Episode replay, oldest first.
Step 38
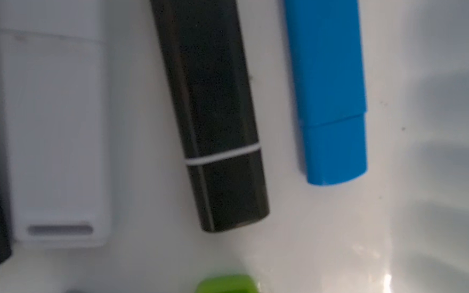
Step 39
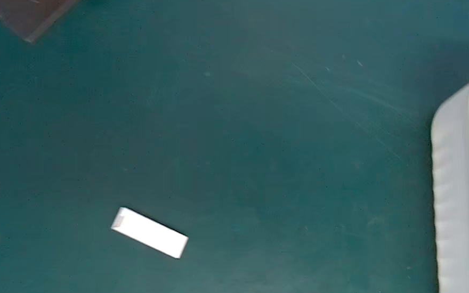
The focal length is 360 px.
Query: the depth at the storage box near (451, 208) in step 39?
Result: 0.299 m
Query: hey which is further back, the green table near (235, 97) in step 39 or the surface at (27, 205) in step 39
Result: the green table near (235, 97) in step 39
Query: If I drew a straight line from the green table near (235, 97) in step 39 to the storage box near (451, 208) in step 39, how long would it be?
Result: 0.207 m
